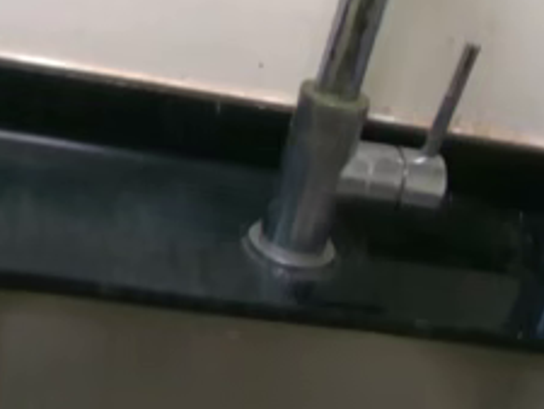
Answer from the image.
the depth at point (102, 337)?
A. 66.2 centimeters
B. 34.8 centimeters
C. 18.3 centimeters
B
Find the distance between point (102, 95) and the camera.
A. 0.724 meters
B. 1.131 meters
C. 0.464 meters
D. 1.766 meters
C
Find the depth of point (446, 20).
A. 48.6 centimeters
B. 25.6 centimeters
A
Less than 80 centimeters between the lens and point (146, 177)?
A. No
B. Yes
B
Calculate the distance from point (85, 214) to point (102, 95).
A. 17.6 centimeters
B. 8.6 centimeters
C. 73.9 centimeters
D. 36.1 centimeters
B
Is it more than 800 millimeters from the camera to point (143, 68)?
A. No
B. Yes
A
